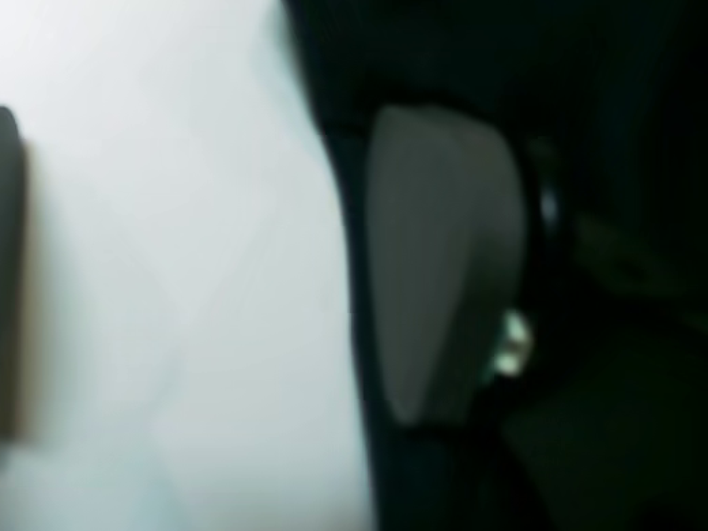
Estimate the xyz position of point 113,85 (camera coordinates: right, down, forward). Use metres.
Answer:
(-0.041, -0.031, 0.120)

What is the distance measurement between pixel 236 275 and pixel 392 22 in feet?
0.160

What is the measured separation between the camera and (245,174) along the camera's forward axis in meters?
0.126

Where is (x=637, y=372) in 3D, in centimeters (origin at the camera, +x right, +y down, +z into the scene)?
(2.5, 1.0, 7.6)

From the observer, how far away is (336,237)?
130 mm

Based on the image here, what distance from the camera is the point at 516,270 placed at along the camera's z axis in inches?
3.12

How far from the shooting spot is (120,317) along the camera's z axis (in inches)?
4.73

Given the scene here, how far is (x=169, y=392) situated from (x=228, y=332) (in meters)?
0.014

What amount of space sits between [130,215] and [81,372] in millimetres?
27

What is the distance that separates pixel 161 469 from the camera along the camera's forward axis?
0.122 meters

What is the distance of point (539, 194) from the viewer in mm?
80

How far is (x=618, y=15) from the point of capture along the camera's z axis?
0.436ft

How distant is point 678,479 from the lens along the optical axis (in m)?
0.073

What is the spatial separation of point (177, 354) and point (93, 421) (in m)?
0.018

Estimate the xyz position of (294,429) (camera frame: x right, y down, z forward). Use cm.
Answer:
(-1.1, 2.8, 12.8)

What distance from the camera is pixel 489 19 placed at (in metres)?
0.125

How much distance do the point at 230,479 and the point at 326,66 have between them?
70 mm
